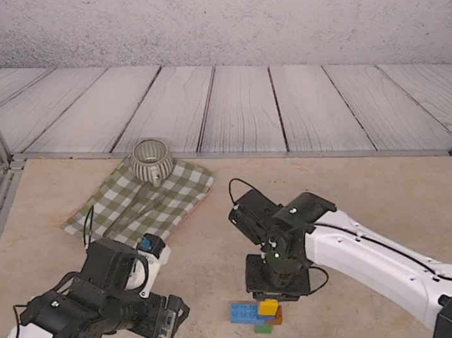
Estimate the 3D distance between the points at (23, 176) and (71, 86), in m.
0.27
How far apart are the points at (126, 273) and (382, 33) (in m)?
0.76
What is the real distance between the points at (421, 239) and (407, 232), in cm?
3.2
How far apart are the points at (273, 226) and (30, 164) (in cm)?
81.8
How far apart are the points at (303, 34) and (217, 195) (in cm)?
40.9
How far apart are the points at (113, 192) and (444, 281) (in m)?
0.81
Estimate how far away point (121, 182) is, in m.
1.17
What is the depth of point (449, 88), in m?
1.13
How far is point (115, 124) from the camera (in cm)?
120.8
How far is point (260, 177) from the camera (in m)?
1.20
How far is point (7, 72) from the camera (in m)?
1.09
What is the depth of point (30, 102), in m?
1.16
